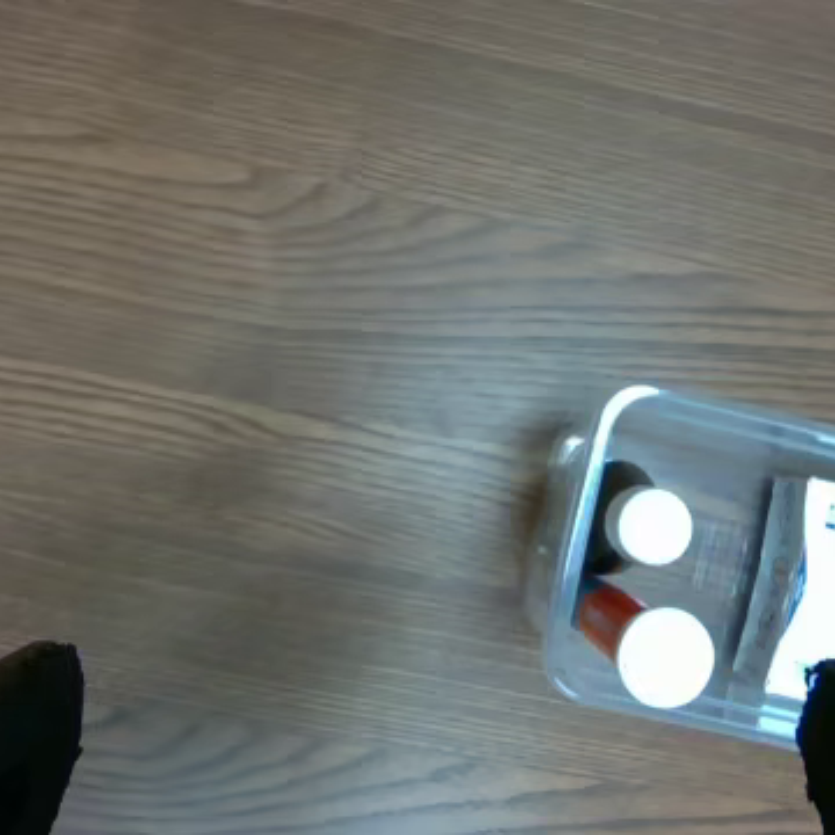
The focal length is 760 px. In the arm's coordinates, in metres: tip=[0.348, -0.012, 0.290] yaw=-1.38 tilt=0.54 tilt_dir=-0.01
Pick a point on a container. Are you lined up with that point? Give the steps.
Container: at (710, 448)
Spot straight below the gripper: (366, 524)
Error right in the picture ≈ 0.186 m
Error up in the picture ≈ 0.041 m
Picture right, in the arm's axes = (cos(yaw), sin(yaw)) = (cos(-1.38), sin(-1.38)) = (0.190, -0.982)
Picture up, in the arm's axes = (-sin(yaw), cos(yaw)) = (0.982, 0.190)
Move = error right * picture right + error up * picture up = 0.186 * (0.190, -0.982) + 0.041 * (0.982, 0.190) = (0.076, -0.175) m
Goal = tip + move = (0.348, -0.012) + (0.076, -0.175) = (0.424, -0.187) m
Length of the move = sqrt(0.076^2 + (-0.175)^2) = 0.191 m
Lined up (within 0.02 m)? 0.191 >= 0.02, so no
